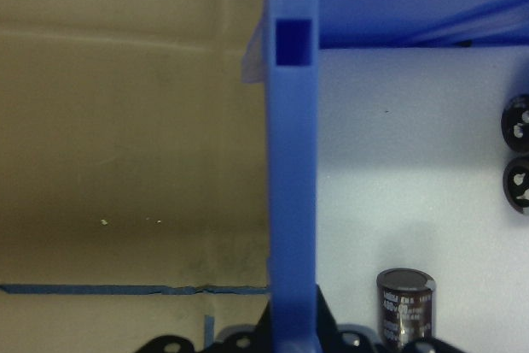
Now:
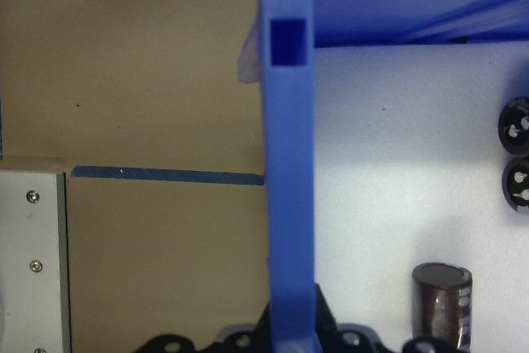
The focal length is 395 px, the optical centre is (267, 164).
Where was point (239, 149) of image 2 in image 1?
out of view
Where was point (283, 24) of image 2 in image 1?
moved
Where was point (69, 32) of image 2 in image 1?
out of view
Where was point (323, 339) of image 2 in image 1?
on the gripper
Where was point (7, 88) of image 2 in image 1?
out of view
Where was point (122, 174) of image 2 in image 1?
out of view
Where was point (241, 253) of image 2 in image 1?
out of view
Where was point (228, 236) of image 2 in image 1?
out of view
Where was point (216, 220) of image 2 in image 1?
out of view
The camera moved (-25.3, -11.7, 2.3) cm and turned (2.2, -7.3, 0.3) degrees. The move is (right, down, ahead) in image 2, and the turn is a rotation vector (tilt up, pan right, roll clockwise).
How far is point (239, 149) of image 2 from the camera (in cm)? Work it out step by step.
Match in image 1: out of view, so can't triangulate
Depth ≈ 33.6 cm
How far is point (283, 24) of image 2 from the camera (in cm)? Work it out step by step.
Match in image 1: it moved, so can't triangulate
Depth ≈ 9.3 cm
